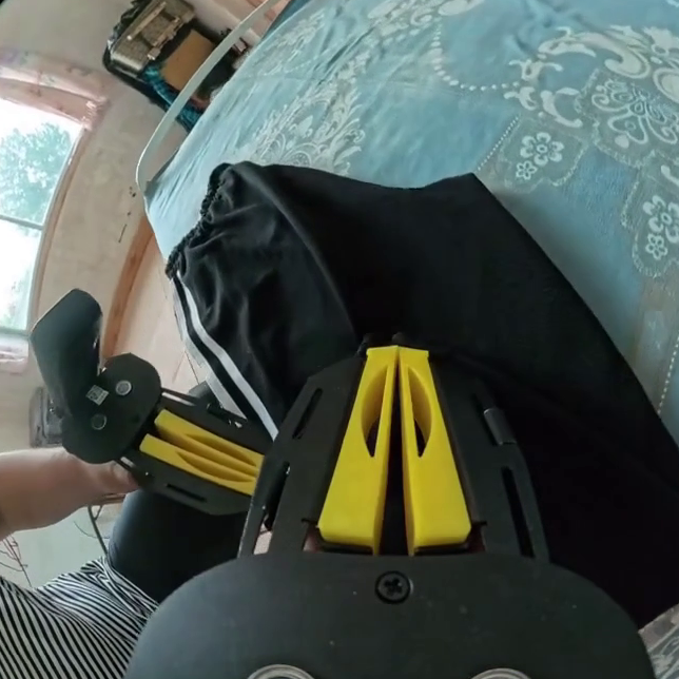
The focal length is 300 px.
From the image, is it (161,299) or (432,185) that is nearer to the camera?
(432,185)

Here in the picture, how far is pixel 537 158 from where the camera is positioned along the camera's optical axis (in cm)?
19.8

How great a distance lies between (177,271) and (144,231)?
3239mm

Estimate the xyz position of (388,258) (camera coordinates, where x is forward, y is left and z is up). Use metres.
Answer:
(0.252, -0.041, 0.071)

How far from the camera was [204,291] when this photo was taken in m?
0.40

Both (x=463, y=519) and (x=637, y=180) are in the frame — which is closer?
(x=463, y=519)

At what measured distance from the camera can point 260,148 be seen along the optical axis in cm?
47.7

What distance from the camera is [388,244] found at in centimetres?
25.5

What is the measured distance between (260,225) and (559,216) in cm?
33.6

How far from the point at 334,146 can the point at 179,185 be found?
0.58 meters

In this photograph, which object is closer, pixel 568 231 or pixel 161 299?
pixel 568 231

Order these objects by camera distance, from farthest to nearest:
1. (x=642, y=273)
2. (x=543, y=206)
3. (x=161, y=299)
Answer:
1. (x=161, y=299)
2. (x=543, y=206)
3. (x=642, y=273)

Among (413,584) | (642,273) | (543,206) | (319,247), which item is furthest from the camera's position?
(319,247)

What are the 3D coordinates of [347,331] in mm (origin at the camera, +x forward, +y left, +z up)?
(270, -7, 7)

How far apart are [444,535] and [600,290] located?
0.21 m

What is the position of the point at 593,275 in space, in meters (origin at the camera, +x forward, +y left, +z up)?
(0.163, -0.182, 0.052)

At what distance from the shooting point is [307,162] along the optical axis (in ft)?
1.26

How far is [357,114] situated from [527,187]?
265mm

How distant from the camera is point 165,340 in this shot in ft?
7.11

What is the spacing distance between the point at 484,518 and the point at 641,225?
251 millimetres

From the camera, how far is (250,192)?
1.283ft

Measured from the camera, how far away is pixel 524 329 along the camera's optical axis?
0.17 metres

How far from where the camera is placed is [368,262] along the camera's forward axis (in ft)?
0.86
